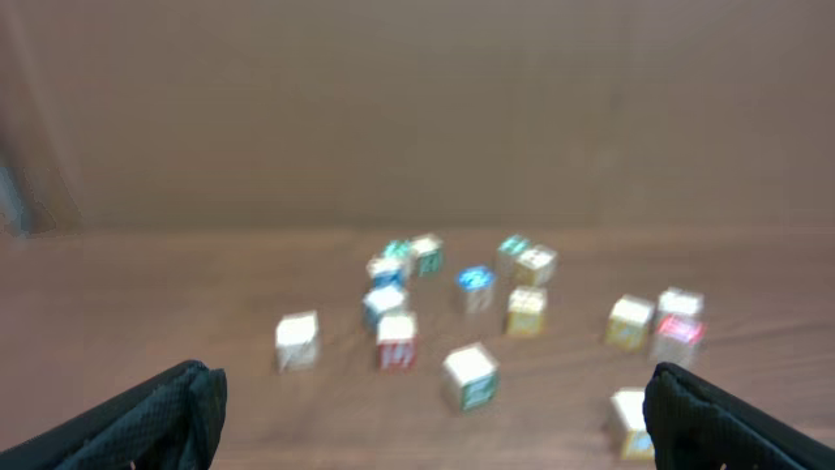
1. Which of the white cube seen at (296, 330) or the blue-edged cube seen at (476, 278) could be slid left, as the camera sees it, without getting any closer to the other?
The white cube.
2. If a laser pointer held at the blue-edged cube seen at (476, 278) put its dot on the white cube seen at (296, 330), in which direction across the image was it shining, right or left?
Left.
